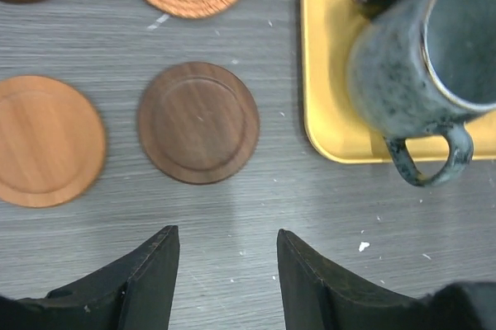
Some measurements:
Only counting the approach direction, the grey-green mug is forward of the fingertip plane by 9.1 cm.
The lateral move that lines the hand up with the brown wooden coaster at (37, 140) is 12.9 cm to the left.
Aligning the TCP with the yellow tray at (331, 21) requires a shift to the right.
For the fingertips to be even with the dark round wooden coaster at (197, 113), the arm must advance 11.7 cm.
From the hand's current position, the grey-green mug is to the right.
